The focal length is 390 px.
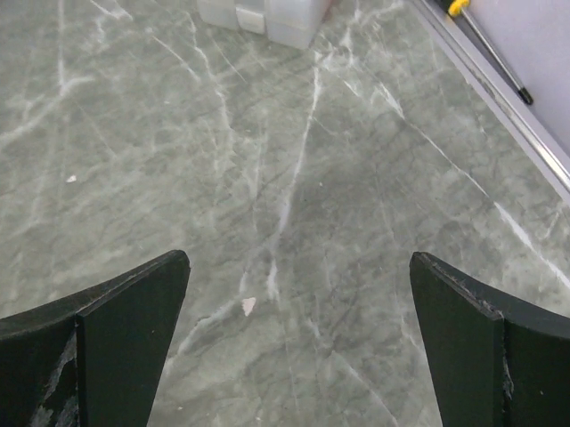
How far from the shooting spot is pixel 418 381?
0.19m

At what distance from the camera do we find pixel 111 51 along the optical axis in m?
0.28

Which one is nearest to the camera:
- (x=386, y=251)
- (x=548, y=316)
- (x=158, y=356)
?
(x=548, y=316)

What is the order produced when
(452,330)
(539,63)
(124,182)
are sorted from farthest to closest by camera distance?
(539,63), (124,182), (452,330)

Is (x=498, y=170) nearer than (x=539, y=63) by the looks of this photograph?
Yes

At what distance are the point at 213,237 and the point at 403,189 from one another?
11.6cm

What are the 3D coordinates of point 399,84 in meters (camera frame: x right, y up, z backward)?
(0.079, 0.089, -0.261)

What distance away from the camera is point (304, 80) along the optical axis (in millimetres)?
266

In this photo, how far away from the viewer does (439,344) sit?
0.11 metres

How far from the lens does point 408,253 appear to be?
21.3 cm

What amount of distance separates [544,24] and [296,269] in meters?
0.24

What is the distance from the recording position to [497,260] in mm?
209

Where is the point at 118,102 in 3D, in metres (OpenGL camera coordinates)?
(-0.111, 0.074, -0.264)

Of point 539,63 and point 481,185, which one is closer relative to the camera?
point 481,185

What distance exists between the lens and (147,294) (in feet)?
0.38

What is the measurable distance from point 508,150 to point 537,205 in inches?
1.59

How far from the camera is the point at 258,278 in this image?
0.21m

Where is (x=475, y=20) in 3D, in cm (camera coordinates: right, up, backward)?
(15.4, 15.7, -30.0)

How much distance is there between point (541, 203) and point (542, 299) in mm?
60

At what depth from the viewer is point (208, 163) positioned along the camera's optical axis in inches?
9.53

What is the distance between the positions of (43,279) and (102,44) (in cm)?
17.3

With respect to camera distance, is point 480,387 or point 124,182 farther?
point 124,182

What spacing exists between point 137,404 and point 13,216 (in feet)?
0.58
